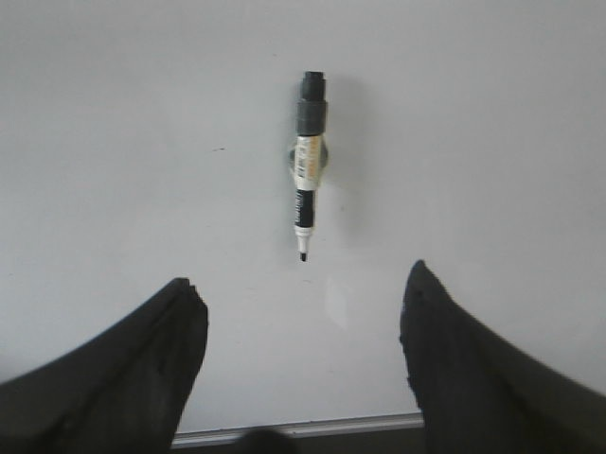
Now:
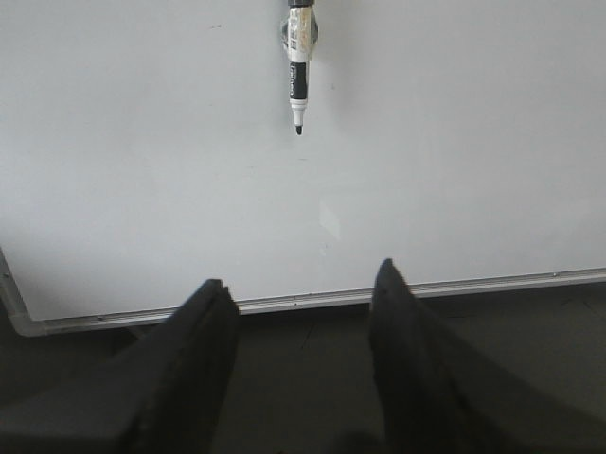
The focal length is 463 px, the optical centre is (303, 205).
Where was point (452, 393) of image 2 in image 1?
on the gripper
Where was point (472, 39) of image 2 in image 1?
[492, 164]
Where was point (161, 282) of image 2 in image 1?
hidden
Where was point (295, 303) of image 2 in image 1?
[296, 431]
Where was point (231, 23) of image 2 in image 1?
[235, 146]
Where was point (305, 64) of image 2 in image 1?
[312, 192]
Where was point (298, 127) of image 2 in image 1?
[303, 254]
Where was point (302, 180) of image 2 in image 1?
[307, 301]
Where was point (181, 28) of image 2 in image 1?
[182, 151]
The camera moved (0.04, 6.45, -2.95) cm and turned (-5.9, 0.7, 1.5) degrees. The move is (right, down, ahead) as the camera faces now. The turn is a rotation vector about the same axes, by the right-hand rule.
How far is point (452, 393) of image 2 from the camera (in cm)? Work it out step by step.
Same point in image 1: it moves with the camera, so can't triangulate
Estimated depth ~ 7.4 cm
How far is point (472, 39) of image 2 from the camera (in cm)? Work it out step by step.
Same point in image 1: (492, 164)
Lens distortion: small
Without the rotation = (492, 164) rotated by (5.9, -0.7, -1.5) degrees = (486, 111)
Parallax in y = 111 - 39 = 72 px
Pixels from centre = 111 - 205 = -94 px
Depth = (focal length * move down - pixels from centre * move ahead) / parallax = (463 * 6.45 - (-94) * (-2.95)) / 72 = (2986.35 - 277.3) / 72 = 2709.05 / 72 = 37.6 cm
